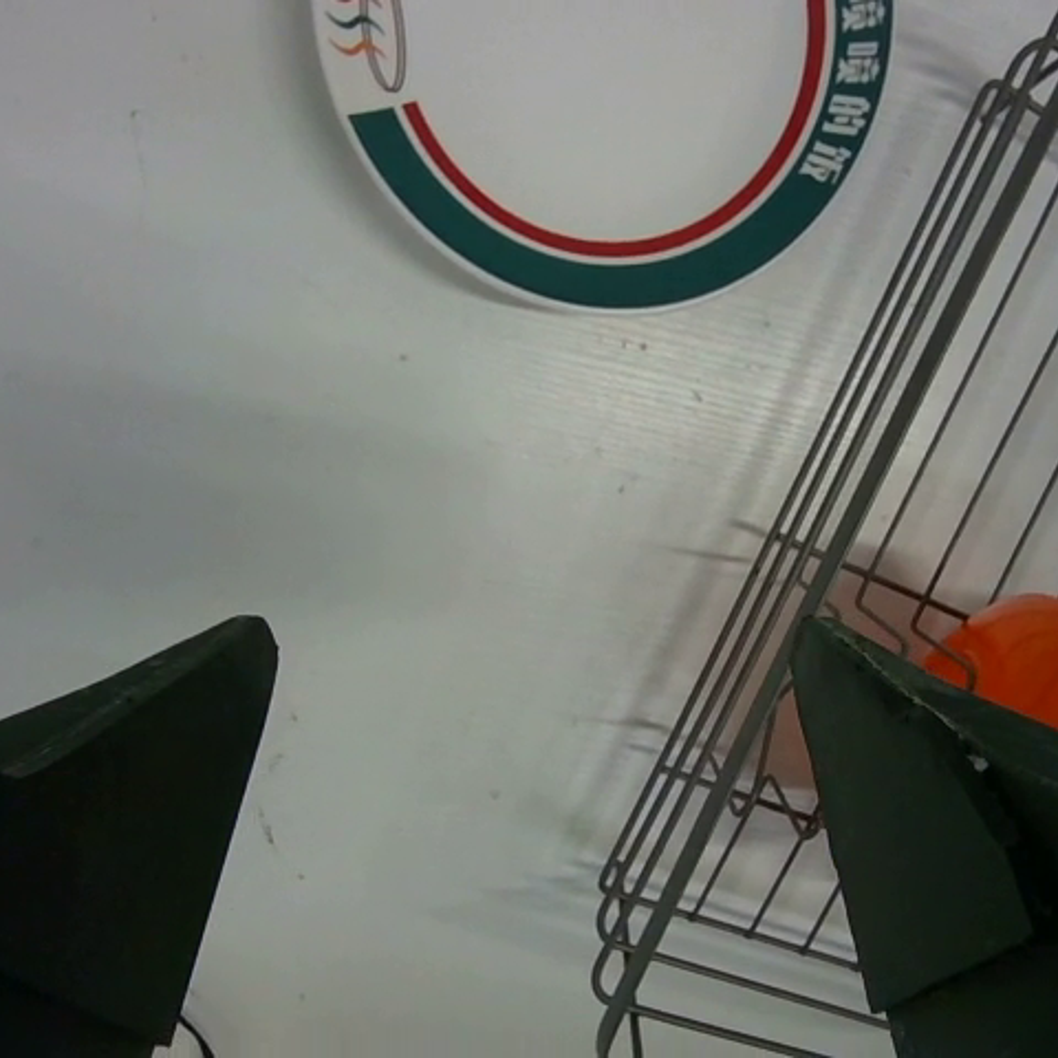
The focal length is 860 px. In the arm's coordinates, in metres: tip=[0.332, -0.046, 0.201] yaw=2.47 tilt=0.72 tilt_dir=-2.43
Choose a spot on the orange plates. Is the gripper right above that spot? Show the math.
Orange plates: pixel (1019, 657)
Where the gripper would land: (467, 495)
Gap right in the image ≈ 0.181 m
Gap up in the image ≈ -0.050 m
Image right, in the arm's axes = (cos(yaw), sin(yaw)) = (cos(2.47), sin(2.47)) = (-0.783, 0.622)
Image up, in the arm's axes = (-sin(yaw), cos(yaw)) = (-0.622, -0.783)
Move = gap right × image right + gap up × image up = 0.181 × (-0.783, 0.622) + (-0.050) × (-0.622, -0.783) = (-0.111, 0.152) m
Target = tip + move = (0.332, -0.046) + (-0.111, 0.152) = (0.221, 0.106) m
Length of the move = √((-0.111)² + 0.152²) = 0.188 m
Lined up (within 0.02 m)? 0.188 ≥ 0.02, so no
